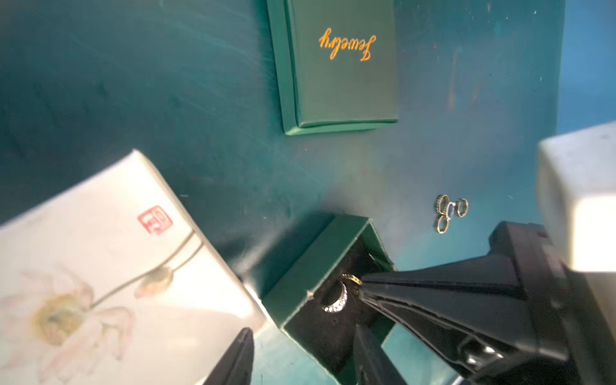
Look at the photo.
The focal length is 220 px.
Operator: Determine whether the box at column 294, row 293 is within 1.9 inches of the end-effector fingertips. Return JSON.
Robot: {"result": true}
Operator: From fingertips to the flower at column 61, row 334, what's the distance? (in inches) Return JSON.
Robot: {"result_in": 3.2}
